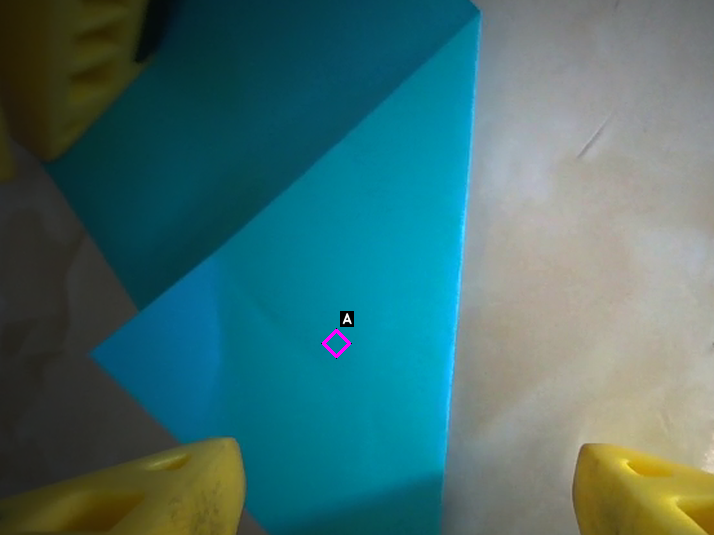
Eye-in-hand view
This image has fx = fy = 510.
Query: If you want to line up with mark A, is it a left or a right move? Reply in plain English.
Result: Horizontally, mark A is offset from the gripper to the left.
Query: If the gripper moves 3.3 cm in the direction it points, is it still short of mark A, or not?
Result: no
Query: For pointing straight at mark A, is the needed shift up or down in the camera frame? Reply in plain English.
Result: Pointing the TCP at mark A means moving it in the image up.
